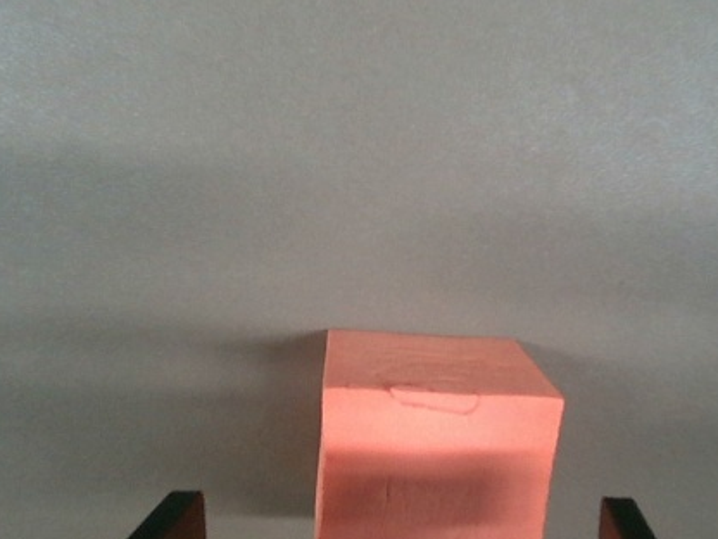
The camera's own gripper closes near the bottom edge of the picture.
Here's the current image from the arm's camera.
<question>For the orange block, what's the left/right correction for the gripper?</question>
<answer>Right 0.008 m.</answer>
